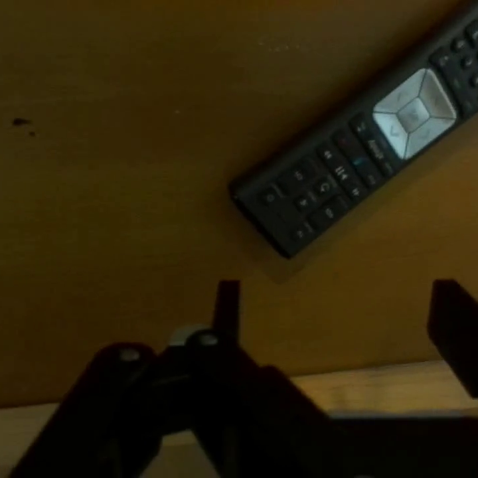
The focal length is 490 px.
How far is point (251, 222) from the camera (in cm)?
25.0
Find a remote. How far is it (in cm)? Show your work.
Pixel: (296, 194)
Edge pixels: (389, 70), (440, 138)
Apparent size = √((440 − 389)² + (138 − 70)²) = 85 px
True size ≈ 4.3 cm
Depth = focal length × true size ÷ apparent size = 490 × 4.3 ÷ 85 = 24.8 cm
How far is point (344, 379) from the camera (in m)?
0.327
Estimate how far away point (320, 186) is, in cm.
24.3
